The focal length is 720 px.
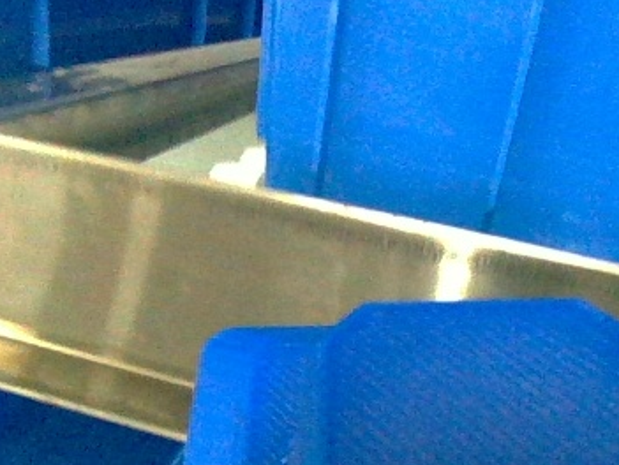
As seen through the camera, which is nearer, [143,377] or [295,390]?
[295,390]

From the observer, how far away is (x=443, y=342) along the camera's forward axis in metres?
0.07

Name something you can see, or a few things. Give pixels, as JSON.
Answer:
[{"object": "steel rail", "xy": [90, 273]}]

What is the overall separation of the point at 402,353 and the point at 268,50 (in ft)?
0.69

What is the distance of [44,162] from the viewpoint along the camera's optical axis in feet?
0.77

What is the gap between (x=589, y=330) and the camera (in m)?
0.07

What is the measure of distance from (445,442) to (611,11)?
0.20 meters

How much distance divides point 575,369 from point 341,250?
0.15 m

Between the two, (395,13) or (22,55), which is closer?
(395,13)

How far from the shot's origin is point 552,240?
245mm

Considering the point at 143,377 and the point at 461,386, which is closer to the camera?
the point at 461,386

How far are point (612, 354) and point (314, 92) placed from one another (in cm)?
20.2

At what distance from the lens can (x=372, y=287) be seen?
216 mm

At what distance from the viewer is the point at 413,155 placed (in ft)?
0.83

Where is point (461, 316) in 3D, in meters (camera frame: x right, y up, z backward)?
(0.015, -0.008, -0.069)

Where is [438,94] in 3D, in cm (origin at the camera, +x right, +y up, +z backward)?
(4.3, 4.6, -24.4)

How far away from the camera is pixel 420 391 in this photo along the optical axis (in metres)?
0.06

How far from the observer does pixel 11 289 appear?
0.26 m
